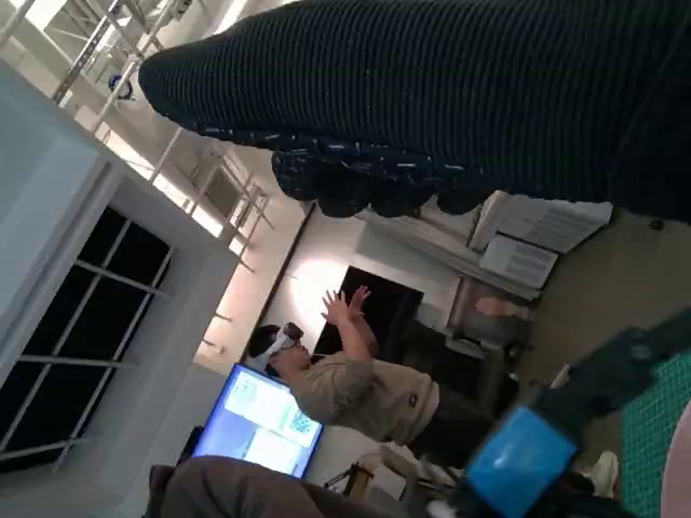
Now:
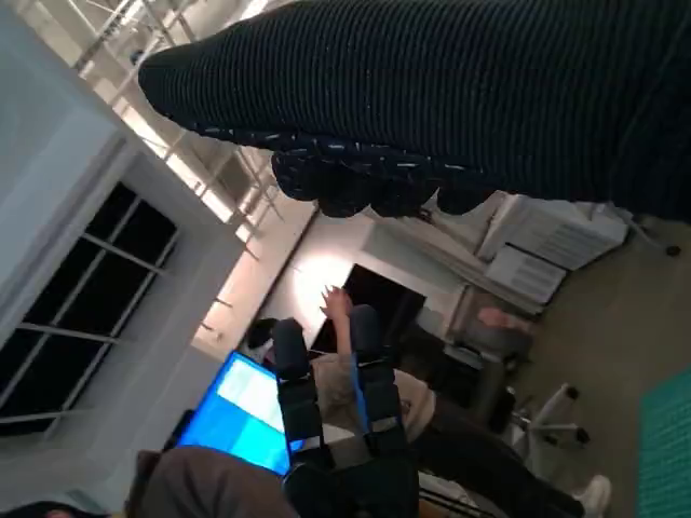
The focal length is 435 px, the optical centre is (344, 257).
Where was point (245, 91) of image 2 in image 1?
on the gripper
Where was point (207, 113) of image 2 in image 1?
on the gripper
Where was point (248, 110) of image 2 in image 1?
on the gripper
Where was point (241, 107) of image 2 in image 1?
on the gripper
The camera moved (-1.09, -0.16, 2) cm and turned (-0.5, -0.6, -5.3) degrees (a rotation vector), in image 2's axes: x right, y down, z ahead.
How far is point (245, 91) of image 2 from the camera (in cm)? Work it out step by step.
Same point in image 1: it moves with the camera, so can't triangulate
Depth ≈ 8.0 cm
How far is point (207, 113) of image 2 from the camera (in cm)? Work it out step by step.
Same point in image 1: it moves with the camera, so can't triangulate
Depth ≈ 8.4 cm
